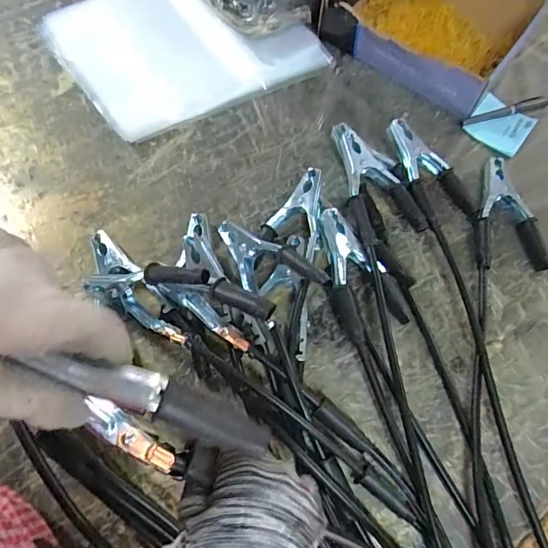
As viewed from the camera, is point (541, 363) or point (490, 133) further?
point (490, 133)

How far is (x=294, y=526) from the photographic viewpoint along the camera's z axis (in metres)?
0.269

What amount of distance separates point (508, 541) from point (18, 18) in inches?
35.29

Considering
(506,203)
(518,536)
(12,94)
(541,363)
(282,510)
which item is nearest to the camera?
(282,510)

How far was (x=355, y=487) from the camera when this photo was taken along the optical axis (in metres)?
0.433

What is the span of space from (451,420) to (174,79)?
541 millimetres

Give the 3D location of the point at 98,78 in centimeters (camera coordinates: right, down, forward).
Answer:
(-23.9, -26.6, 61.4)

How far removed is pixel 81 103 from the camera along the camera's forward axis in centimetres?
60.1

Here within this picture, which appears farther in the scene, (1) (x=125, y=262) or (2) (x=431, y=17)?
(2) (x=431, y=17)

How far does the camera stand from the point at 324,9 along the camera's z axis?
0.611m

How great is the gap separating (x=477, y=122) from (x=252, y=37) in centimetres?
32.4

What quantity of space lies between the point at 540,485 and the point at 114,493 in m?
0.406

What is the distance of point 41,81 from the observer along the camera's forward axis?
60.8 cm

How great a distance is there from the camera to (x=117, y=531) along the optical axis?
0.415 meters

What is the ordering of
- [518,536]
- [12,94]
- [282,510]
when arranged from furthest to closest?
[12,94] > [518,536] > [282,510]

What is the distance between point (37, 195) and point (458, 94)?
21.16 inches

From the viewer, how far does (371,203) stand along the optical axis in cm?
52.3

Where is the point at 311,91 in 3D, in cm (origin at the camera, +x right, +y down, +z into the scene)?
(5.1, -25.1, 61.9)

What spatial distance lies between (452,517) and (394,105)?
19.47 inches

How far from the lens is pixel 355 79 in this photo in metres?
0.630

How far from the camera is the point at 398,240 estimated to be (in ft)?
1.750

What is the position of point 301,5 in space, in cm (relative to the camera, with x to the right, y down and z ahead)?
(3.8, -36.3, 60.8)
